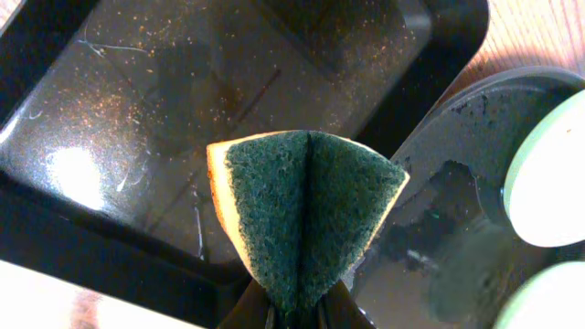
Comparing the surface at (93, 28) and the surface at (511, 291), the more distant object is the surface at (511, 291).
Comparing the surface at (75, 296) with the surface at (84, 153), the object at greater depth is the surface at (75, 296).
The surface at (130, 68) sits 6in from the camera.
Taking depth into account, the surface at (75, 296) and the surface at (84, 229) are 2in apart.
